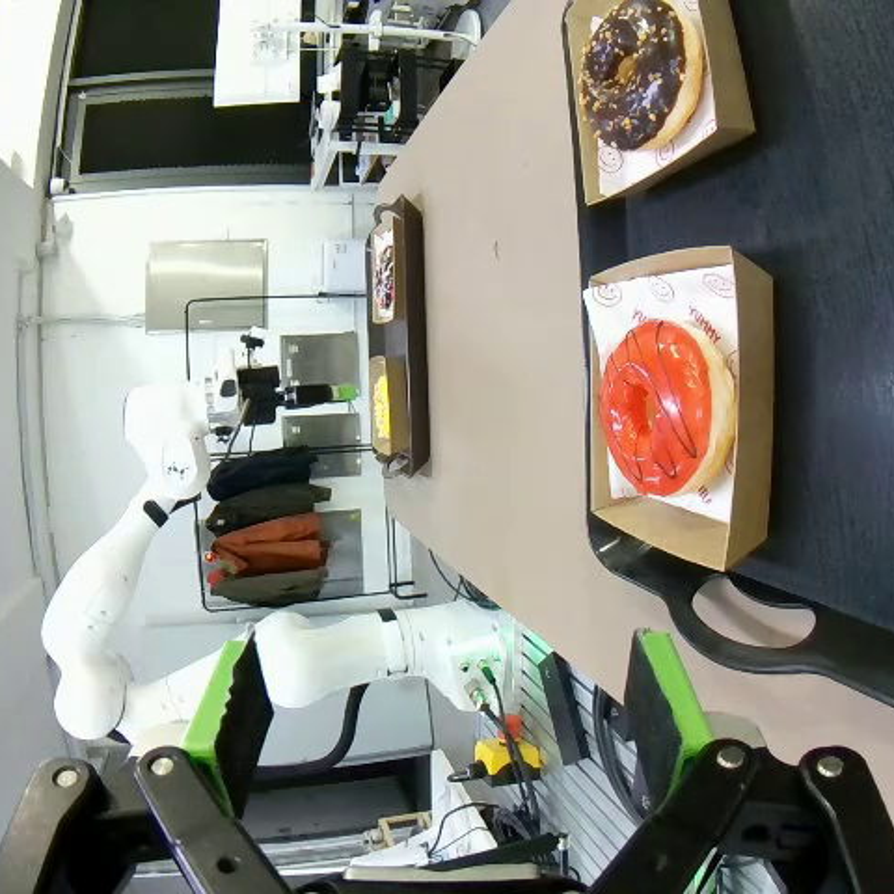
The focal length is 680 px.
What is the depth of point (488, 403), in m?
0.674
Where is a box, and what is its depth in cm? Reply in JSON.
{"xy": [716, 544], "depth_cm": 30.2}
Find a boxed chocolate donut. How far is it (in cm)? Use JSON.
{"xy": [658, 88], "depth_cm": 29.8}
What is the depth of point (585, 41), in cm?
35.6
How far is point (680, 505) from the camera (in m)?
0.337
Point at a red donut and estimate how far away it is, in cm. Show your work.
Pixel: (665, 401)
Opposite edges: (667, 321), (667, 494)
Span in pixels = 494 - 321 = 173 px
Actual span ≈ 8.7 cm
Distance = focal length · actual span / span in pixels = 680 · 8.7 / 173 = 34.2 cm
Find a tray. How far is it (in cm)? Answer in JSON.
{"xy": [865, 194], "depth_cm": 22.1}
